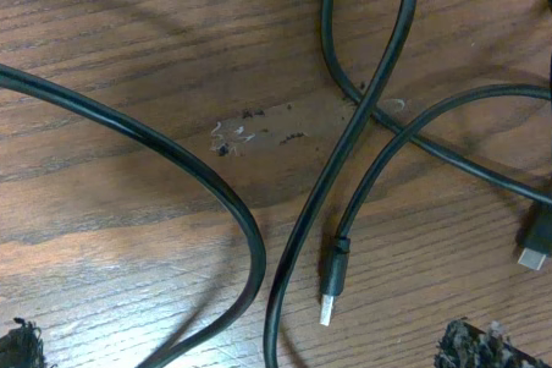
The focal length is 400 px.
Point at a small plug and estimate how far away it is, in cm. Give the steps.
Pixel: (337, 262)
Endpoints: (325, 325), (341, 238)
Size in pixels = √((341 - 325)² + (325 - 238)²) = 88 px
Physical size ≈ 3.8 cm
Distance = focal length · physical size / size in pixels = 400 · 3.8 / 88 = 17.3 cm
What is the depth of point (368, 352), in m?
0.170
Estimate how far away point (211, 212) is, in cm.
16.3
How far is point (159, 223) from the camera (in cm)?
16.2
